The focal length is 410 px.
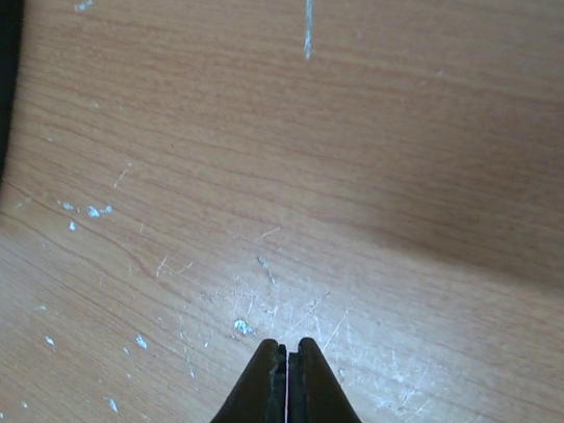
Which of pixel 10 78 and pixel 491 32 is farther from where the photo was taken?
pixel 10 78

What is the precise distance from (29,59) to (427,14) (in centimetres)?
15.9

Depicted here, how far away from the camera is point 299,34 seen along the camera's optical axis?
0.384 feet

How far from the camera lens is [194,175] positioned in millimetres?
144

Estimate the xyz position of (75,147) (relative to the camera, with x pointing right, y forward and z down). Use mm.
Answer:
(-86, 169, -27)

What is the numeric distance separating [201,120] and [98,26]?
5.7 cm

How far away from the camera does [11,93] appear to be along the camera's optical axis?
0.583 feet

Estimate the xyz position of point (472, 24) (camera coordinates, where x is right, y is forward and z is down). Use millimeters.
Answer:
(46, 97, -45)

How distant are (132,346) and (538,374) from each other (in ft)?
0.503

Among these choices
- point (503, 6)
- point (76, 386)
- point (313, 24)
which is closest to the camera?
point (503, 6)

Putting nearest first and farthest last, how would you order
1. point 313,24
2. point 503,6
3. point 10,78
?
point 503,6, point 313,24, point 10,78

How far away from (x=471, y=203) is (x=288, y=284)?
6.2cm

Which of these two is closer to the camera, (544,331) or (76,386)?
(544,331)

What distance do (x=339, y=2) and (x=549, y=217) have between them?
78 millimetres

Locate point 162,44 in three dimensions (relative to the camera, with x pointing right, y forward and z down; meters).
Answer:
(-0.041, 0.139, -0.057)

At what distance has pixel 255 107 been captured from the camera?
12.8 centimetres

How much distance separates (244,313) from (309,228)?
0.043 m

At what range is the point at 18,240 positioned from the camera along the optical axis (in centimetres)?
20.2

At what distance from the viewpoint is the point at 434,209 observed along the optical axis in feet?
0.361

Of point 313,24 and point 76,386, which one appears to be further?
point 76,386

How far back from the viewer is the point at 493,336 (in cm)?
11.0

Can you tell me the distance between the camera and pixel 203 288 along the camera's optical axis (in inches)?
6.02

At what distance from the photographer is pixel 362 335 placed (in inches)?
5.01
